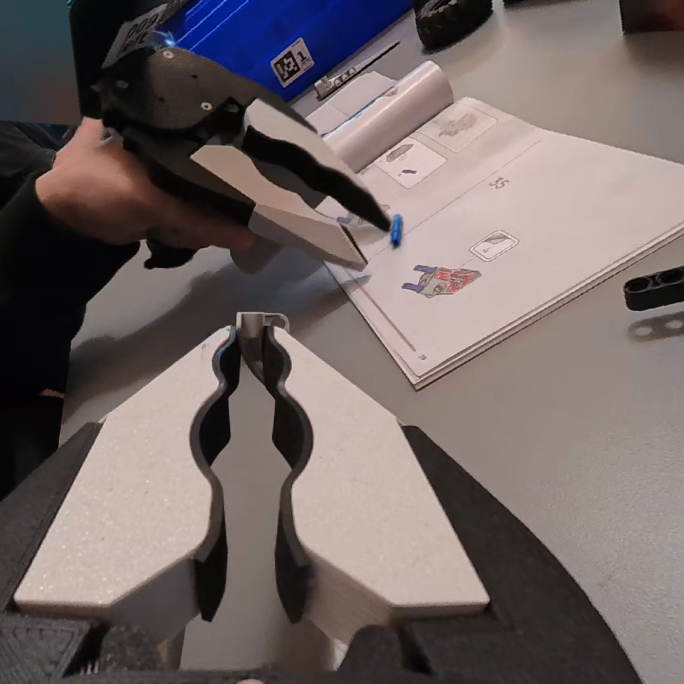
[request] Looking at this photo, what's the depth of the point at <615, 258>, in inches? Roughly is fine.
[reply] It's about 8 in away.
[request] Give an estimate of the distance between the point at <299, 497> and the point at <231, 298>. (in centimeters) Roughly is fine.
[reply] The distance is about 26 cm.
